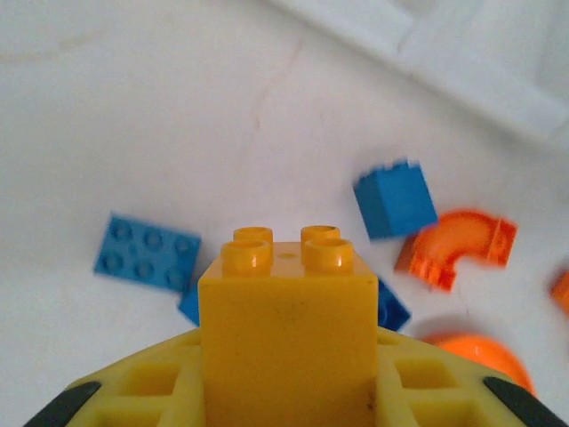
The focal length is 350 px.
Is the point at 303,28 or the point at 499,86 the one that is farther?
the point at 303,28

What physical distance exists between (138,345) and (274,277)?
6.47 inches

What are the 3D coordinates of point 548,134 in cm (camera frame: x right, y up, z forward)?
(17.4, 5.2, 22.8)

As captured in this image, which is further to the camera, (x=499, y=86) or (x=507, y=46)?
(x=507, y=46)

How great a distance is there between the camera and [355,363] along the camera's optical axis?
0.204 feet

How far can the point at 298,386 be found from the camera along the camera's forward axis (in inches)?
2.45

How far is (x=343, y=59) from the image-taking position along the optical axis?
24.2cm

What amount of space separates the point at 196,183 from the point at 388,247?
0.13 m

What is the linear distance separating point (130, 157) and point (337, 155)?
12.8cm

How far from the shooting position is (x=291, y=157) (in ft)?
0.74

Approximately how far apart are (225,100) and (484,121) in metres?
0.19

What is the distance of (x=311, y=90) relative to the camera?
9.20 inches

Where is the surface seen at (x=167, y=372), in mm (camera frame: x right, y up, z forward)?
(-23, -31, 68)

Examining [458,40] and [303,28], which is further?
[303,28]

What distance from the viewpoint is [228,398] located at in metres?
0.06

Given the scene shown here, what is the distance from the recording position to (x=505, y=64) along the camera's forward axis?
0.27 metres

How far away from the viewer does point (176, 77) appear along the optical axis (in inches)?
8.48
